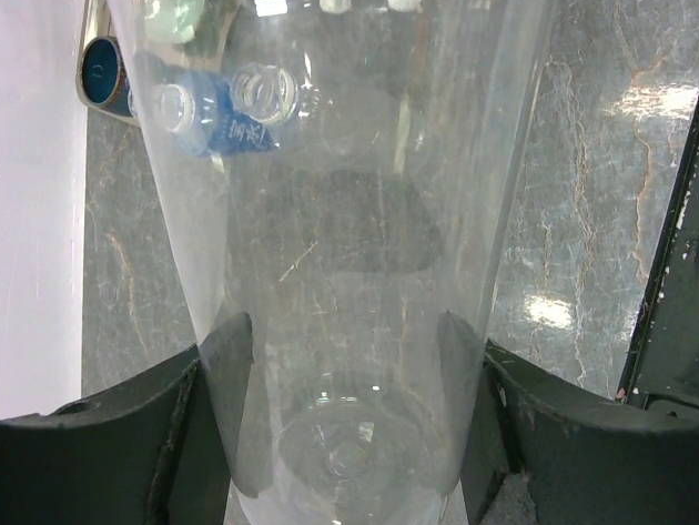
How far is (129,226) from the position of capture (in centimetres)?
60.0

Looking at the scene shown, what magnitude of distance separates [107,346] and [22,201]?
0.235m

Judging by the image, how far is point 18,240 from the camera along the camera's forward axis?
60.3 centimetres

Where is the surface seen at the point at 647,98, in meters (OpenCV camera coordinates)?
(0.213, -0.117, 0.306)

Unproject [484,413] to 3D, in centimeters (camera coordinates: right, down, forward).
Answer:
(2.9, 3.2, 9.2)

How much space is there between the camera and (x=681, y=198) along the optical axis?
0.302 metres

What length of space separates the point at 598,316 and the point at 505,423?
297 millimetres

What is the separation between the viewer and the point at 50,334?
0.663 metres

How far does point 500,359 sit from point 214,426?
0.215ft

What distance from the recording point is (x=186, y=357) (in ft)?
0.328

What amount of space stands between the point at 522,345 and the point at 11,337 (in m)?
0.681

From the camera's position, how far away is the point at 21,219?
601 millimetres

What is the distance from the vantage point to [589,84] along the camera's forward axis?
322 millimetres

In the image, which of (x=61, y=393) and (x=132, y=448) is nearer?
(x=132, y=448)

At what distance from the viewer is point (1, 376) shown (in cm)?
61.9

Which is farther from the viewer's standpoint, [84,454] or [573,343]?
[573,343]

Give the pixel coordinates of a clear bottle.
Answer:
(347, 218)

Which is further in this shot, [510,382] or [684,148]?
[684,148]
